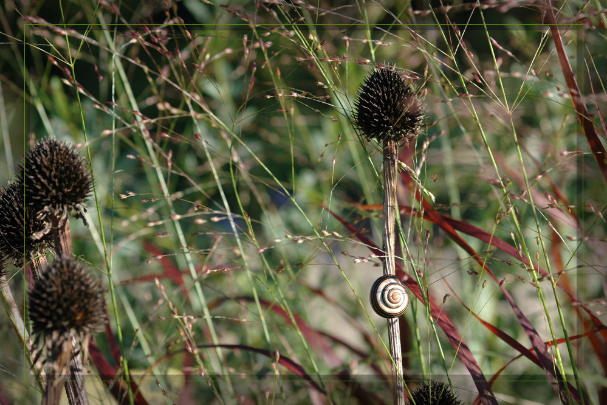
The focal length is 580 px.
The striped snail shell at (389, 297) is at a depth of 258 mm.
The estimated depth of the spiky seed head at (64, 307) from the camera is 232 mm.
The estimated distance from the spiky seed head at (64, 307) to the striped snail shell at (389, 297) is 136 mm.
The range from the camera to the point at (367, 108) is 273 mm.
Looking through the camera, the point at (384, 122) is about 271 mm away.
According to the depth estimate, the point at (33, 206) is 269 mm from the camera.
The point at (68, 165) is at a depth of 266 mm.
